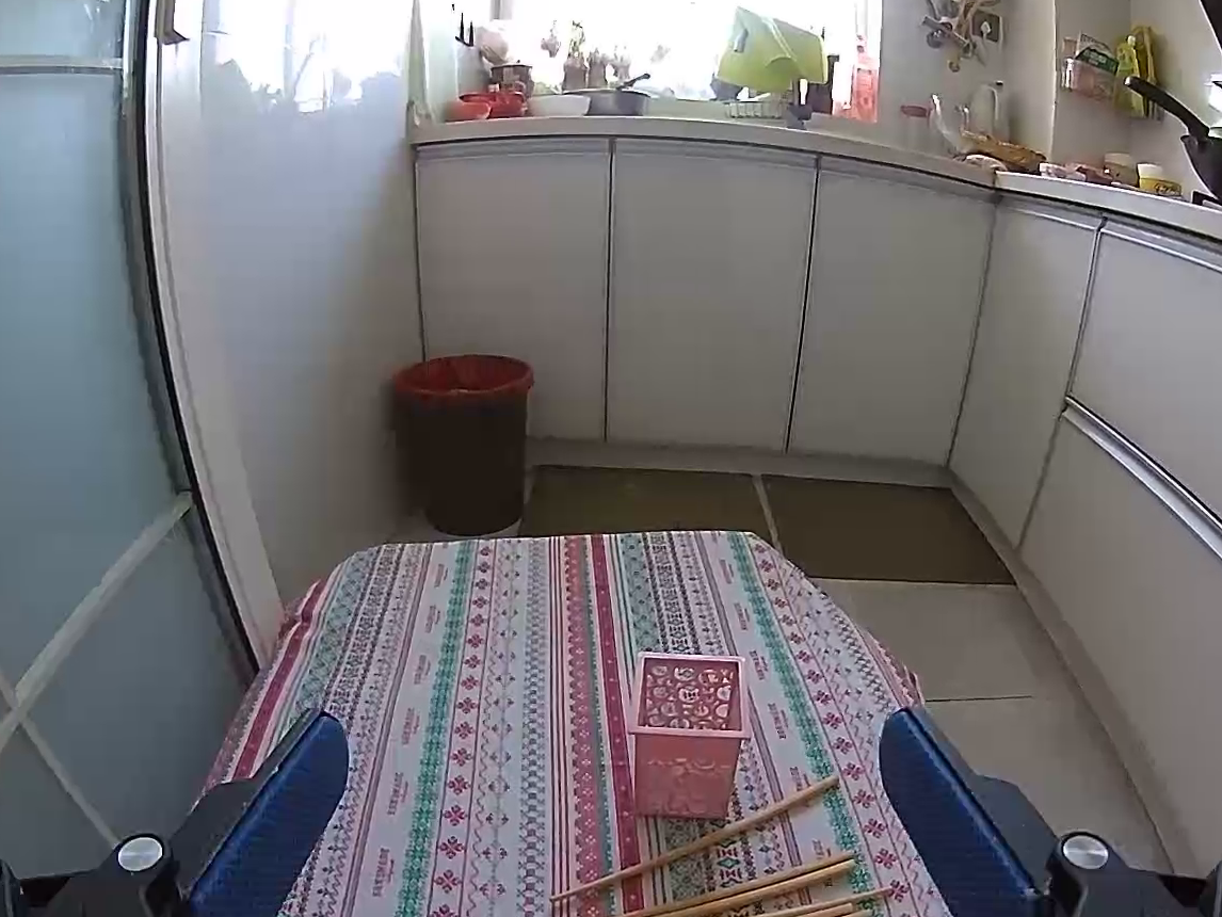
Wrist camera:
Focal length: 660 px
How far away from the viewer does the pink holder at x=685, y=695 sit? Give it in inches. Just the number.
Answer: 17.7
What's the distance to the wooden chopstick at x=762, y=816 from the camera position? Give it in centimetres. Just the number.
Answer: 44.7
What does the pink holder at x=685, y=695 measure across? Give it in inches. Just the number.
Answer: 2.9
